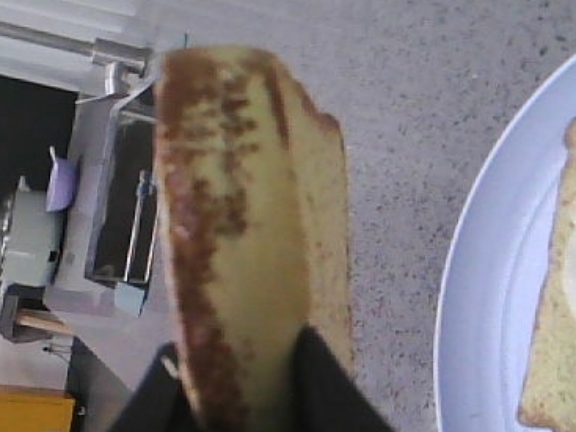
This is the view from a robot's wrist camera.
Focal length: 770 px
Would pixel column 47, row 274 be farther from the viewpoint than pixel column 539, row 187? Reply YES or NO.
YES
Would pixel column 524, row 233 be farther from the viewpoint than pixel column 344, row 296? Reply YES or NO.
YES
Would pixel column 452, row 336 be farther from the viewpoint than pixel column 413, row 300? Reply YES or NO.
NO
